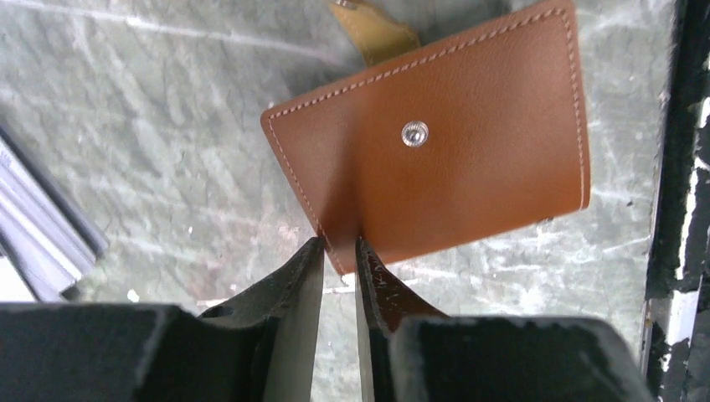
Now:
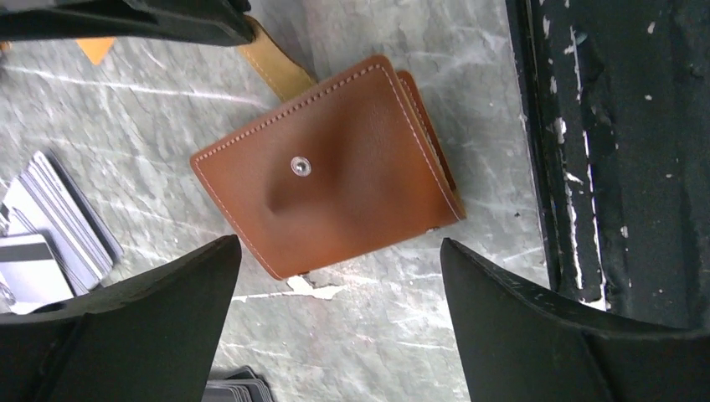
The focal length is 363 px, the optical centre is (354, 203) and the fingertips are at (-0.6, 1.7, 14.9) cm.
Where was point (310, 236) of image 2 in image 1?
[404, 223]
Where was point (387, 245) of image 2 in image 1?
[487, 236]
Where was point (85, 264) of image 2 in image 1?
[53, 260]
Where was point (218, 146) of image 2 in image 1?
[305, 101]
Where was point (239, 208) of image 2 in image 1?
[316, 184]
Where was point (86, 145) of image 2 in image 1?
[50, 100]
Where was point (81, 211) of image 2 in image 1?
[44, 192]
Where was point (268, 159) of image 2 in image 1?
[371, 123]
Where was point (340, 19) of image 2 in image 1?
out of view
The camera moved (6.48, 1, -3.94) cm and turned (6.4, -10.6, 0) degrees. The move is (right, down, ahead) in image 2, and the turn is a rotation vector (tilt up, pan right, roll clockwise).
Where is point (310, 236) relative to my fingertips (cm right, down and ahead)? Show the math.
Match in image 1: (404, 223)
Lens distortion: small
Without the rotation = (404, 223) rotated by (-6.4, 10.6, 0) degrees = (476, 266)
Disparity in x = 476 - 310 = 166 px
Pixels from centre = 476 - 354 = 122 px
Depth = (focal length * move right - pixels from centre * move ahead) / disparity = (363 * 6.48 - 122 * (-3.94)) / 166 = (2352.24 - (-480.68)) / 166 = 2832.92 / 166 = 17.1 cm
Right of the camera = (x - centre x) * depth / focal length = (310 - 354) * 17.1 / 363 = -2.1 cm
Down from the camera = (y - centre y) * depth / focal length = (236 - 203) * 17.1 / 363 = 1.6 cm
From the fingertips = (right, down, depth) - fingertips = (-2.1, 1.6, 17.1) - (-0.6, 1.7, 14.9) = (-1.5, -0.1, 2.2) cm
Would the fingertips close on that exact spot? maybe
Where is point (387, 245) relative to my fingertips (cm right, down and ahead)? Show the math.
Match in image 1: (487, 236)
Lens distortion: small
Without the rotation = (487, 236) rotated by (-6.4, 10.6, 0) degrees = (573, 283)
Disparity in x = 573 - 387 = 186 px
Pixels from centre = 573 - 354 = 219 px
Depth = (focal length * move right - pixels from centre * move ahead) / disparity = (363 * 6.48 - 219 * (-3.94)) / 186 = (2352.24 - (-862.86)) / 186 = 3215.1 / 186 = 17.3 cm
Right of the camera = (x - centre x) * depth / focal length = (387 - 354) * 17.3 / 363 = 1.6 cm
Down from the camera = (y - centre y) * depth / focal length = (245 - 203) * 17.3 / 363 = 2.0 cm
From the fingertips = (right, down, depth) - fingertips = (1.6, 2.0, 17.3) - (-0.6, 1.7, 14.9) = (2.2, 0.3, 2.4) cm
Would the fingertips close on that exact spot? no
